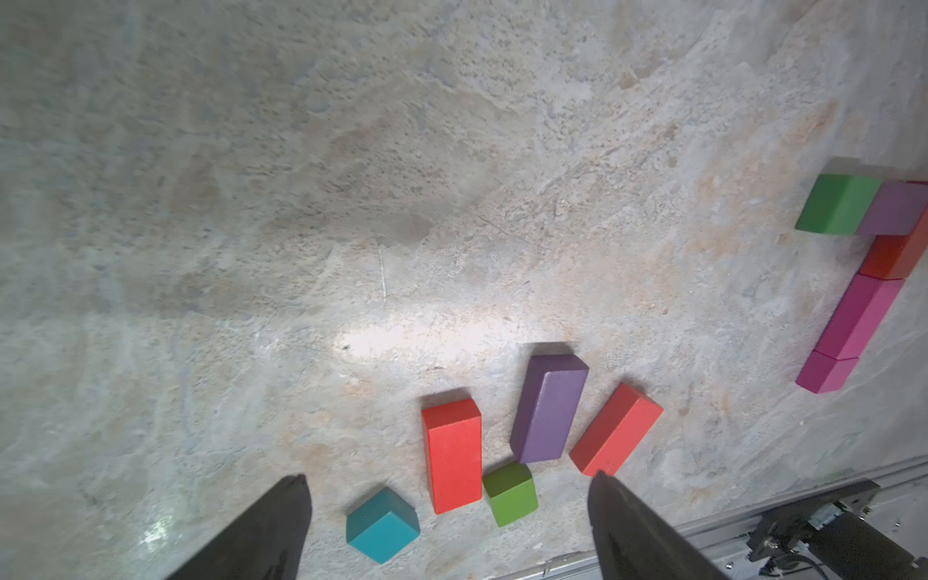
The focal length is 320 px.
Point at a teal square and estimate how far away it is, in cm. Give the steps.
Location: (382, 525)
Edges: (363, 503), (400, 550)
Apparent size = √((400 − 363)² + (550 − 503)²) = 60 px
Real size ≈ 3.4 cm
Depth = focal length × real size ÷ apparent size = 320 × 3.4 ÷ 60 = 18.1 cm
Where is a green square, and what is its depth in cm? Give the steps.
Location: (510, 494)
Edges: (501, 466), (521, 518)
Apparent size = √((521 − 501)² + (518 − 466)²) = 56 px
Real size ≈ 3.5 cm
Depth = focal length × real size ÷ apparent size = 320 × 3.5 ÷ 56 = 20.0 cm
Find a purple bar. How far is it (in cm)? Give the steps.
Location: (549, 407)
Edges: (532, 463), (562, 354)
Apparent size = √((562 − 532)² + (463 − 354)²) = 113 px
Real size ≈ 6.2 cm
Depth = focal length × real size ÷ apparent size = 320 × 6.2 ÷ 113 = 17.6 cm
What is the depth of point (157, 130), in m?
0.099
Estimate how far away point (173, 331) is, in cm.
12.1
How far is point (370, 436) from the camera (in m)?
0.165
